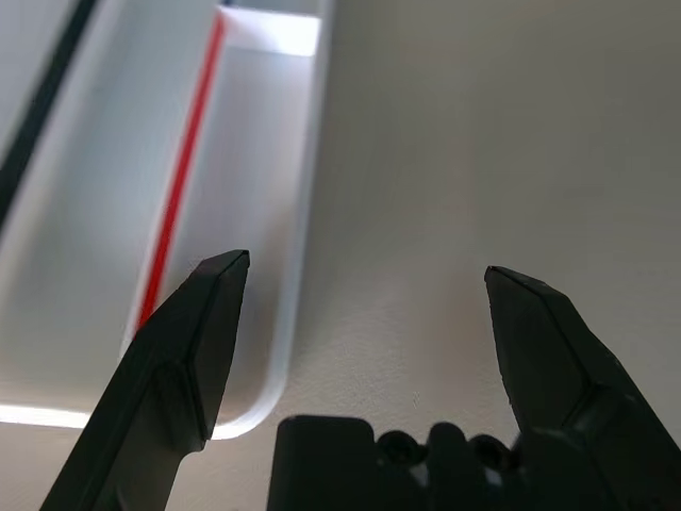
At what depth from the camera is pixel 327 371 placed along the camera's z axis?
0.357ft

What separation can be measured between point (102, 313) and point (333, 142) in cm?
8.4

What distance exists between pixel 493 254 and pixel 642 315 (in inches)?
1.92

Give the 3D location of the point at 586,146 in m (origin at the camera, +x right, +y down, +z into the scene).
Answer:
(0.086, -0.039, 0.145)

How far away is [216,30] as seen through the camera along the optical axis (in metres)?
0.155

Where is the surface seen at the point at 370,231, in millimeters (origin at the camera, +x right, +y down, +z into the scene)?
(9, -8, 123)

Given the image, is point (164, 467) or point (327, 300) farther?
point (327, 300)

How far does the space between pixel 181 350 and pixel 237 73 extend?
11.3 centimetres

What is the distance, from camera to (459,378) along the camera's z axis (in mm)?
109

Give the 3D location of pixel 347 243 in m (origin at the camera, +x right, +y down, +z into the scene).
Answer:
(0.002, -0.004, 0.122)

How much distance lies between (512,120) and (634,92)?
0.189 ft

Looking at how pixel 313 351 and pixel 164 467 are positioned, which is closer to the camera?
pixel 164 467

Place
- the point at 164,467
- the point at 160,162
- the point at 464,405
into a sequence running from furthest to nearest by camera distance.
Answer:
1. the point at 160,162
2. the point at 464,405
3. the point at 164,467

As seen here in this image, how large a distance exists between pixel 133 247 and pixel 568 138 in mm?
147

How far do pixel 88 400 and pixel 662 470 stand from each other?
12.1 cm

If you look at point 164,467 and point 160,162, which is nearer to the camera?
point 164,467

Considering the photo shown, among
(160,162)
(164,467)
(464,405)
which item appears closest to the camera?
(164,467)

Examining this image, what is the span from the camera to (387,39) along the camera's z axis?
0.150 meters

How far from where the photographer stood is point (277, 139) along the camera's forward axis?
0.451 ft

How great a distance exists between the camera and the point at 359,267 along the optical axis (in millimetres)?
119

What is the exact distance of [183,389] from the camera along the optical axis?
0.246 feet

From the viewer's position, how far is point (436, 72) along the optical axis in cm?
14.5

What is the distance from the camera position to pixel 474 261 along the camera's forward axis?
4.81 inches
